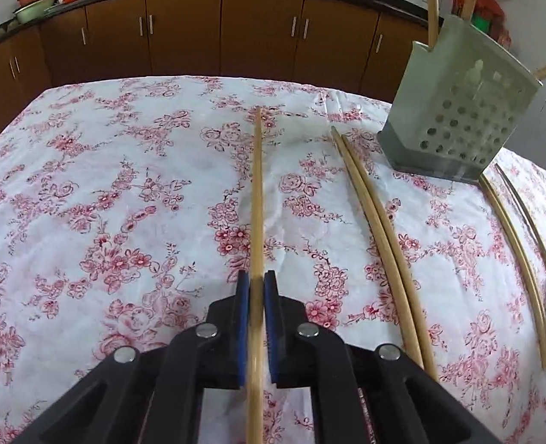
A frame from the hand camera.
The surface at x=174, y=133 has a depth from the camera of 0.199 meters.
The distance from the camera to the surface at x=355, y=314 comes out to 0.128 meters.
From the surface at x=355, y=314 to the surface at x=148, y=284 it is 0.108 meters.
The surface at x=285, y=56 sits 1.124 meters from the camera.
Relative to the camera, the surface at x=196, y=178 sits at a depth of 0.171 meters.
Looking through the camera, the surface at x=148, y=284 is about 0.121 meters away.
